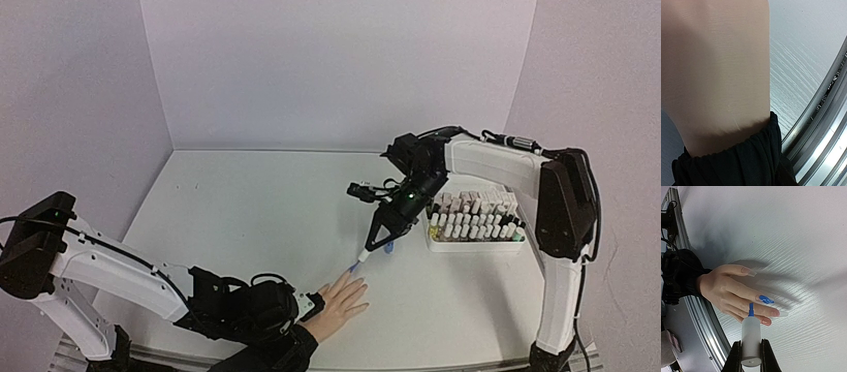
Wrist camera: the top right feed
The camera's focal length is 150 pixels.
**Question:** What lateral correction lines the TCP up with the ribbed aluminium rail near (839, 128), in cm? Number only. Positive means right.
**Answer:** +9.7

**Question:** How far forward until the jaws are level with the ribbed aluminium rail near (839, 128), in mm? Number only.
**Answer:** 28

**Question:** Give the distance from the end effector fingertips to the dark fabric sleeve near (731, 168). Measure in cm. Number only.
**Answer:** 4.5

